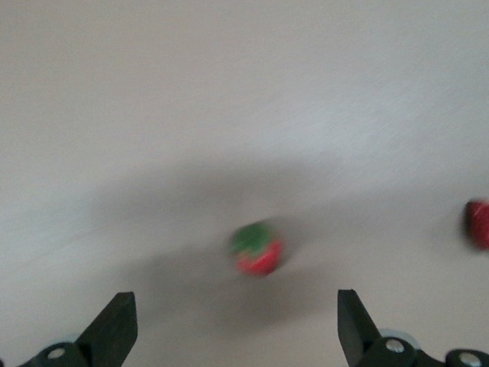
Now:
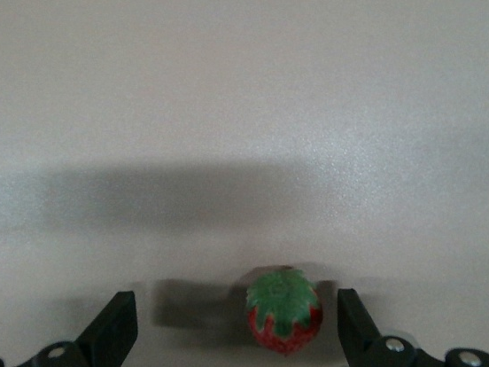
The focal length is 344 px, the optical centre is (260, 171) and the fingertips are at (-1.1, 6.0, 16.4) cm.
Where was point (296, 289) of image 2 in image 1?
[261, 231]
